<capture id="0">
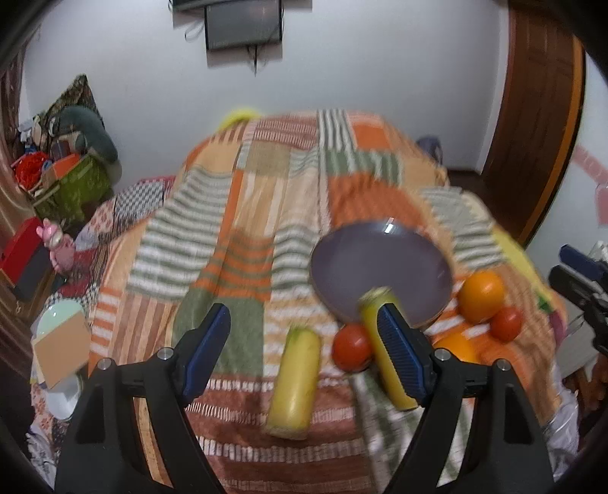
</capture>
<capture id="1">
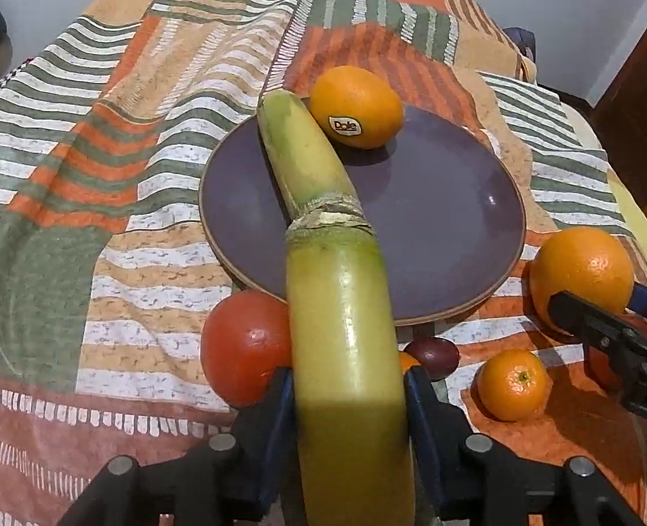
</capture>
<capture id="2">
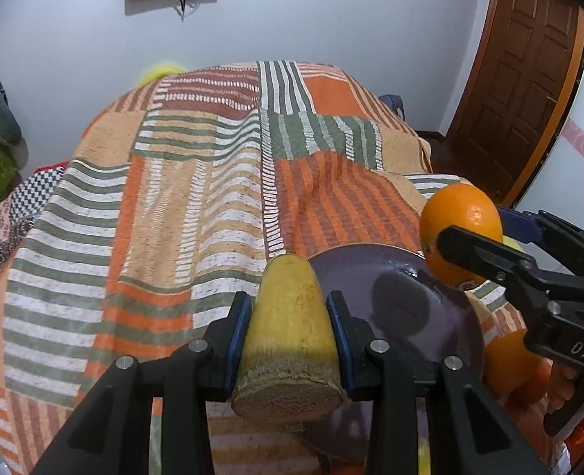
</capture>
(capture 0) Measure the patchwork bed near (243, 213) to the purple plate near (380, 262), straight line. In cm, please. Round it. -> 22 centimetres
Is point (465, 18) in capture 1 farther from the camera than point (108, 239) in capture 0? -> no
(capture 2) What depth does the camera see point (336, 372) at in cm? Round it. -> 7 centimetres
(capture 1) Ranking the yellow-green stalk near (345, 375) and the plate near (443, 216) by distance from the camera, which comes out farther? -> the plate
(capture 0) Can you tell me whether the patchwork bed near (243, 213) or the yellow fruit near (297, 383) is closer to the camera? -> the yellow fruit
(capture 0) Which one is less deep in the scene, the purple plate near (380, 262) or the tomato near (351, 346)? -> the tomato
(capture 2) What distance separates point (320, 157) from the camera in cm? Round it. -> 31 centimetres
